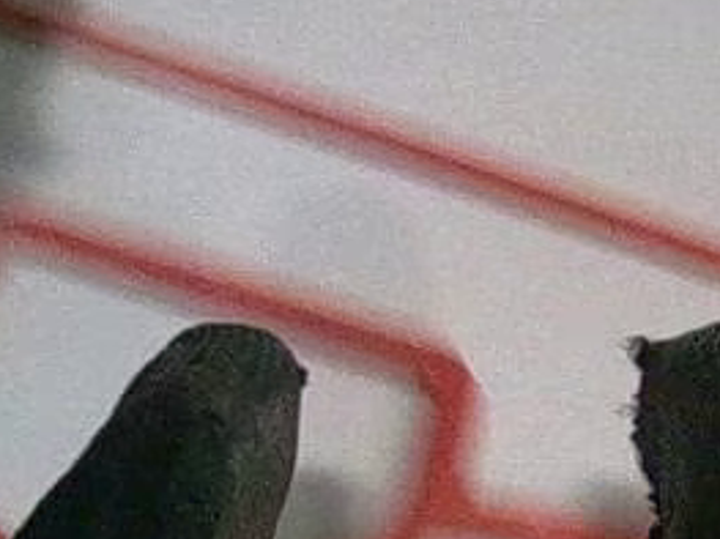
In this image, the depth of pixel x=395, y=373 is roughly 16.1 centimetres.
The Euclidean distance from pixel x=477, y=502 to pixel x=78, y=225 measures 7.1 centimetres.
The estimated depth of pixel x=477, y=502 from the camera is 14.7 centimetres.
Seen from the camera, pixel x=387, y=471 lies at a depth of 14.7 centimetres.
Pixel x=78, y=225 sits 16.5 centimetres from the camera.
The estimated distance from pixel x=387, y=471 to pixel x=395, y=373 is 1.8 centimetres.
